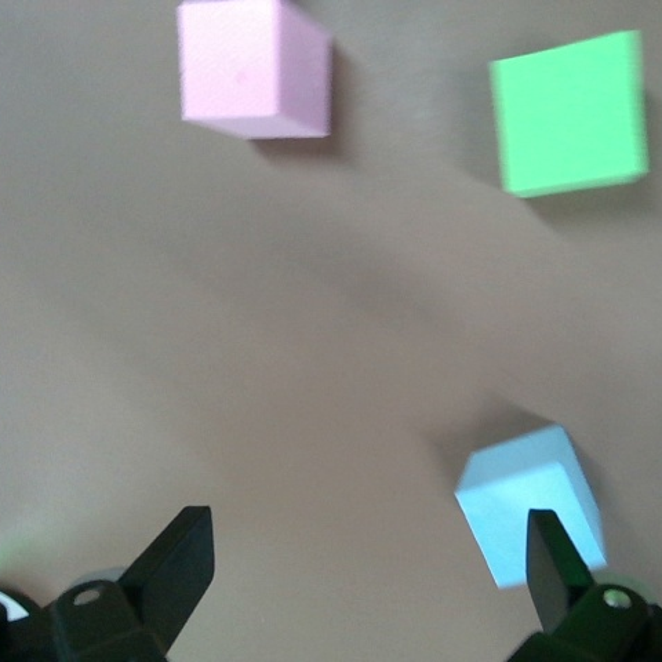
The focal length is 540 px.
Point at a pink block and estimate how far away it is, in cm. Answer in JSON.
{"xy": [251, 65], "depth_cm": 28.4}
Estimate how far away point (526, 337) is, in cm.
32.9
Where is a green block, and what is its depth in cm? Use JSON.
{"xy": [571, 112], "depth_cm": 24.2}
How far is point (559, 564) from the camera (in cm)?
12.0
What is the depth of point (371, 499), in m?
0.382
